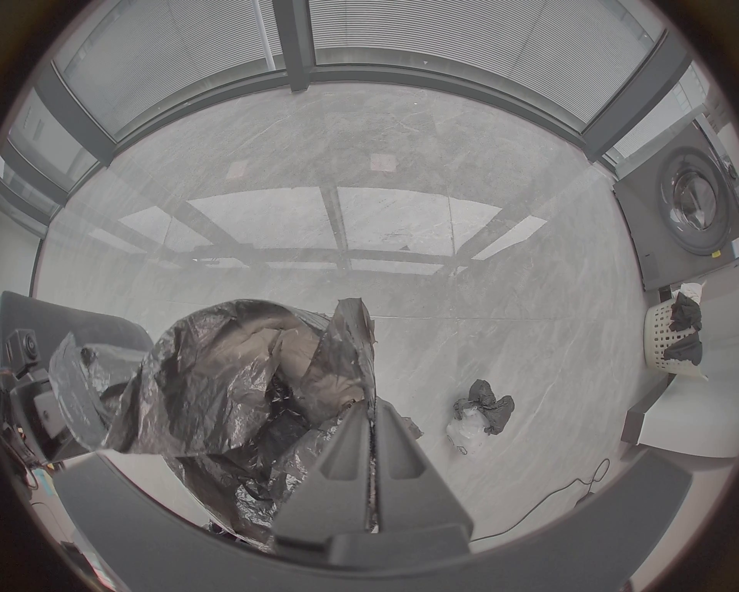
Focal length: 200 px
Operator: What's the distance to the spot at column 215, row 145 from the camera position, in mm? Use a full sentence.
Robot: The spot at column 215, row 145 lies at roughly 481 mm from the camera.
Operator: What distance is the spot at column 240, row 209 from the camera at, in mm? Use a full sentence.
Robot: From the viewpoint of this photo, the spot at column 240, row 209 is 433 mm away.
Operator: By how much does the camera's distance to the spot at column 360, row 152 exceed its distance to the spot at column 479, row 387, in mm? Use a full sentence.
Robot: Subtracting the depth of the spot at column 479, row 387 from that of the spot at column 360, row 152 gives 174 mm.
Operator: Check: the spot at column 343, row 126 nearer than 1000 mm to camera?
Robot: Yes
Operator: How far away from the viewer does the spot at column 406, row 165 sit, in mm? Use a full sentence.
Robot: The spot at column 406, row 165 appears at a camera distance of 470 mm.
